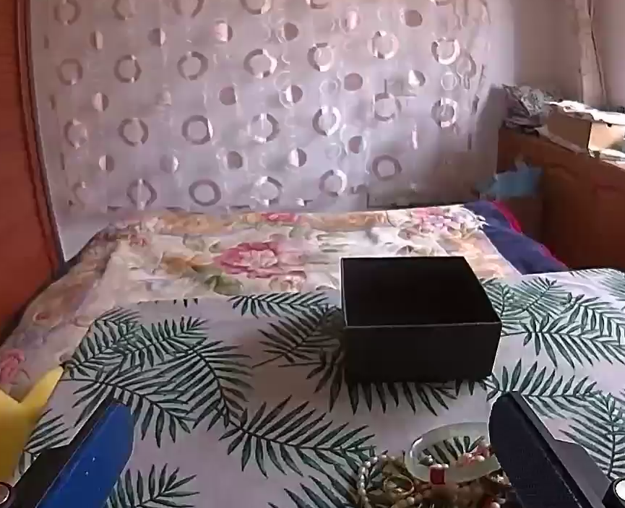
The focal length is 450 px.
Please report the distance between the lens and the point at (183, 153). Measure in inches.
Roughly 82.8 inches from the viewpoint.

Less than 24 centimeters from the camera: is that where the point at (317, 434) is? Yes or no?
no

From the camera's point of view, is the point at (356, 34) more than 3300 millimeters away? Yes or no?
no

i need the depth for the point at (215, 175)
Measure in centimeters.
216.5 centimeters.

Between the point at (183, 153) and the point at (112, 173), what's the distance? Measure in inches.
It's about 15.4 inches.

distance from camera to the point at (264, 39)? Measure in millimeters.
The camera is 1942 millimeters from the point at (264, 39).

